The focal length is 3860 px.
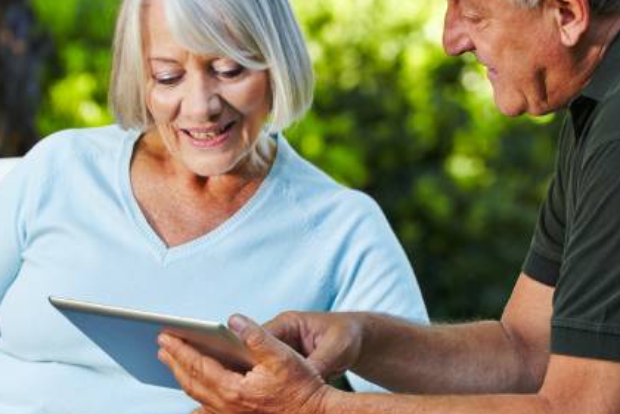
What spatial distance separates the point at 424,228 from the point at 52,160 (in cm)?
1402

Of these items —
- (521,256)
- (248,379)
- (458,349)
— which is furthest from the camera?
(521,256)

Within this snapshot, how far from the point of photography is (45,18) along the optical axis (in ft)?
64.7

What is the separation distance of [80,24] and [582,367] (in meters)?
15.3

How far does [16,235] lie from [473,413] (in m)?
1.29

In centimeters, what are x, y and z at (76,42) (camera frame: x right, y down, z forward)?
(-120, -84, 1982)

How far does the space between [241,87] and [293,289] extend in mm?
326

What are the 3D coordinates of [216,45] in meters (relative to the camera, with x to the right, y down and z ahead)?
(-0.14, -0.25, 5.93)

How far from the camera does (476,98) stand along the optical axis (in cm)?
2017

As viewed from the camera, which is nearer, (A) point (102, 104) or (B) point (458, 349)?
(B) point (458, 349)

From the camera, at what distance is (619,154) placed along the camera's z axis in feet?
16.4

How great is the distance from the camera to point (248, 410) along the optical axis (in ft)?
17.0

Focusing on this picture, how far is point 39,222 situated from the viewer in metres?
6.13

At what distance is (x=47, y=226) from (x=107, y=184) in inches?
5.9

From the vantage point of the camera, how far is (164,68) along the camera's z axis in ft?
19.7

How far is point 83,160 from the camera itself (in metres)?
6.27

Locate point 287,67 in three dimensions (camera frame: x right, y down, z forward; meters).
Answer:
(-0.04, -0.22, 6.02)

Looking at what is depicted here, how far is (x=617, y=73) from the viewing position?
5333 millimetres

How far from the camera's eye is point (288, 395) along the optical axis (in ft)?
16.9

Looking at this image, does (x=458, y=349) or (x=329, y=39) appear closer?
(x=458, y=349)

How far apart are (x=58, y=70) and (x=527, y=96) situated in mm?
14226

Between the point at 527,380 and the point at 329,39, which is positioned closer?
the point at 527,380

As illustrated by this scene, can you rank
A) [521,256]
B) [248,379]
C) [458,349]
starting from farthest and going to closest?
[521,256] → [458,349] → [248,379]
